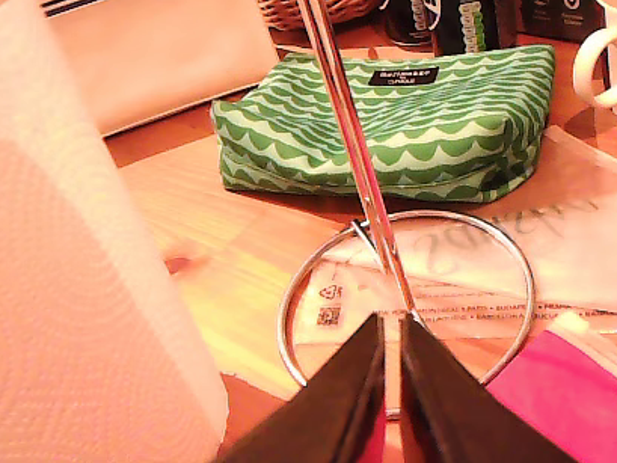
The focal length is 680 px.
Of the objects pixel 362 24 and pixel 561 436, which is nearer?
pixel 561 436

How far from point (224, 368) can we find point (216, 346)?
0.057ft

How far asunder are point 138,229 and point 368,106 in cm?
26.6

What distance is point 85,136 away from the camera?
233mm

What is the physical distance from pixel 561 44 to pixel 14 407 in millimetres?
448

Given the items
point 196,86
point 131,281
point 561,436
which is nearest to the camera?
point 131,281

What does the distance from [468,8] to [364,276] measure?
0.220 meters

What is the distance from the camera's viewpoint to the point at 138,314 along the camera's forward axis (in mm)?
259

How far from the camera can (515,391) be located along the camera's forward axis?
11.95 inches

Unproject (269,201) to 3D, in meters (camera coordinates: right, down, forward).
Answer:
(-0.026, -0.020, 0.463)

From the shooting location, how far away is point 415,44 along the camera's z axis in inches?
21.85

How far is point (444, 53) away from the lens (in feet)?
1.680

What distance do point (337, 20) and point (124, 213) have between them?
16.22 inches

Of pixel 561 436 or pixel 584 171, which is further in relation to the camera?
pixel 584 171

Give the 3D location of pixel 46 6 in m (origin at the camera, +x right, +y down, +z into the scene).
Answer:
(-0.195, -0.168, 0.527)

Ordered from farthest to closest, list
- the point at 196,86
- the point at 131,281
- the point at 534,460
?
the point at 196,86 > the point at 131,281 > the point at 534,460

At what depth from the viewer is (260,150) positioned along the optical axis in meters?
0.432

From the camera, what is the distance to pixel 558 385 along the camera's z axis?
11.80 inches

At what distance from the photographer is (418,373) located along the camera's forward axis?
0.341 ft

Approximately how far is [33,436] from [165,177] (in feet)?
1.020

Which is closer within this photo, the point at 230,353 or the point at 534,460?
the point at 534,460

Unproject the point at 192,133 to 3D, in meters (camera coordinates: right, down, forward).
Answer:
(-0.093, -0.079, 0.558)

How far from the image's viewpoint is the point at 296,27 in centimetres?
64.4
